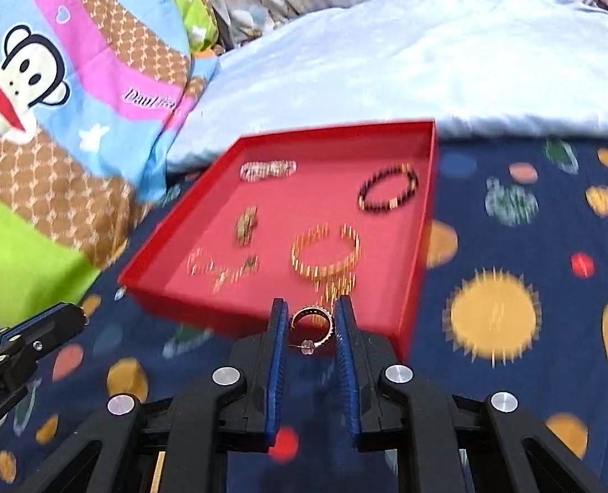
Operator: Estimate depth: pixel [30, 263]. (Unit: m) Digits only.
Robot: 0.323
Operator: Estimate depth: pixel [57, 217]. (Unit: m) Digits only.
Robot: 0.380
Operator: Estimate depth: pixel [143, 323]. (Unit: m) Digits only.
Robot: 0.297
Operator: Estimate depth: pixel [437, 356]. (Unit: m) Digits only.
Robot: 0.200
